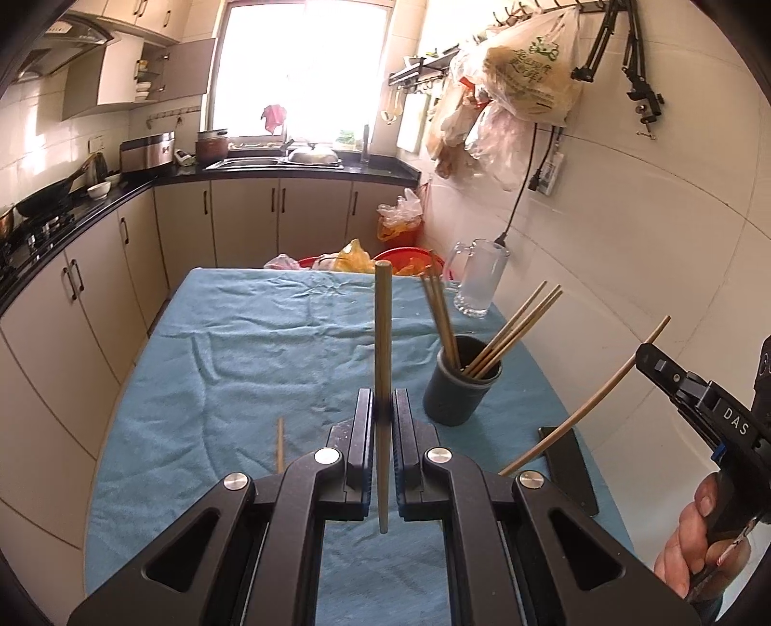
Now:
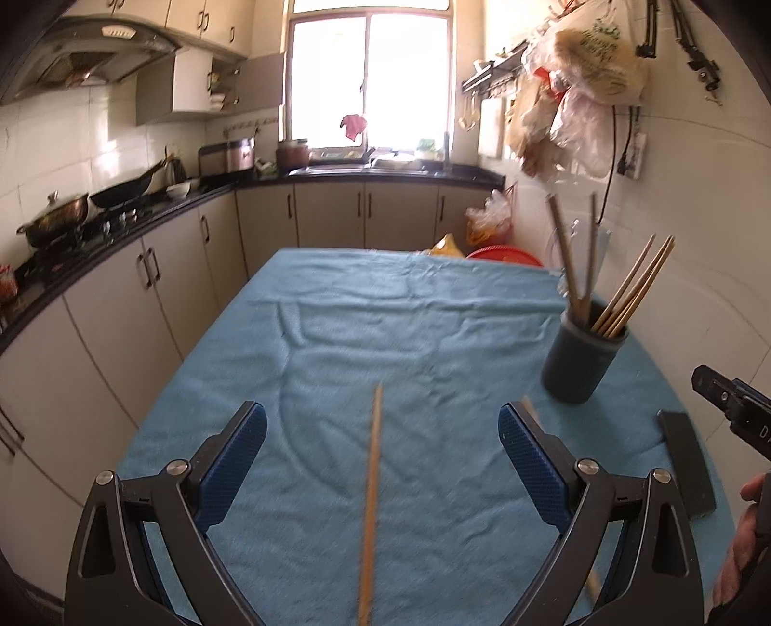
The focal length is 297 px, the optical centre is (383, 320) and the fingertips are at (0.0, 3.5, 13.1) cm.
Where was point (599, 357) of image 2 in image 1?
[470, 394]
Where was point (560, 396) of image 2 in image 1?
[439, 420]
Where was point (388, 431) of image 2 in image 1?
[290, 458]
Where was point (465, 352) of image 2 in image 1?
[355, 380]
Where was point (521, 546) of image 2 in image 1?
[402, 547]
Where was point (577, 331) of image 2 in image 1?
[449, 374]
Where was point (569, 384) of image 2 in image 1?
[446, 412]
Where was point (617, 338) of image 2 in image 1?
[486, 378]
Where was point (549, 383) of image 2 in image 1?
[429, 410]
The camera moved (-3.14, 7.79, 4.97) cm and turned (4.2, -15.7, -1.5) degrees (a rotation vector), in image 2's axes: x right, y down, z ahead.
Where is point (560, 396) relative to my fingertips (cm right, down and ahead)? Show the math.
In image 1: (439, 420)
Lens distortion: too large to triangulate
Depth ≈ 28.7 cm
Right of the camera ≈ 20.3 cm
Down from the camera ≈ 8.6 cm
Offset = (right, down, depth) - fingertips = (20.3, 8.6, 28.7) - (0.0, 3.5, 13.1) = (20.3, 5.1, 15.6) cm
Between the fingers? no
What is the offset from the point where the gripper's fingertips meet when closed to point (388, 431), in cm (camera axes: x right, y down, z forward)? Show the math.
In image 1: (290, 458)
Lens distortion: too large to triangulate
Depth ≈ 25.9 cm
Right of the camera ≈ 0.5 cm
Down from the camera ≈ 10.2 cm
Offset = (right, down, depth) - fingertips = (0.5, 10.2, 25.9) - (0.0, 3.5, 13.1) = (0.5, 6.7, 12.8) cm
Between the fingers? no
